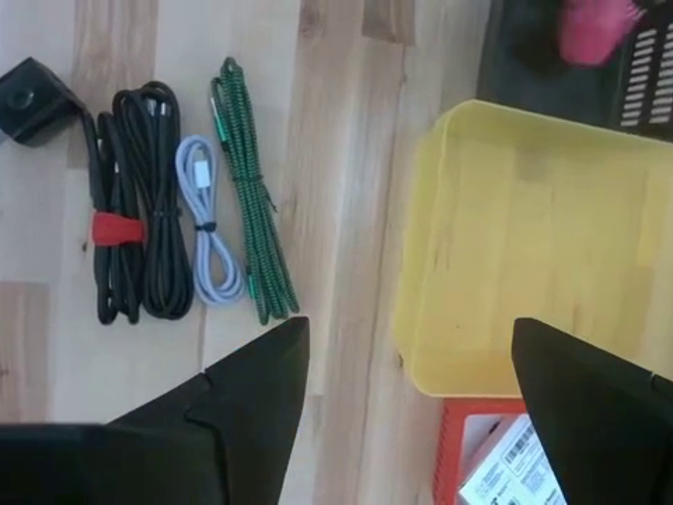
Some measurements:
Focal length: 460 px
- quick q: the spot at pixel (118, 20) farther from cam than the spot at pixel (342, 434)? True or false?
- False
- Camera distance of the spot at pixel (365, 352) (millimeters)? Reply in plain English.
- About 346 millimeters from the camera.
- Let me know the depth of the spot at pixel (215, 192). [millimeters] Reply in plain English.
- 305 millimeters or so.
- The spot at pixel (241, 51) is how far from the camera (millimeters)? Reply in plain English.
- I'd estimate 308 millimeters.
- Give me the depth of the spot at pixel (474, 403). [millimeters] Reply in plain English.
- Estimated at 333 millimeters.
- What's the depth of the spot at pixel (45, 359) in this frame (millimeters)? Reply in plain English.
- I'd say 308 millimeters.
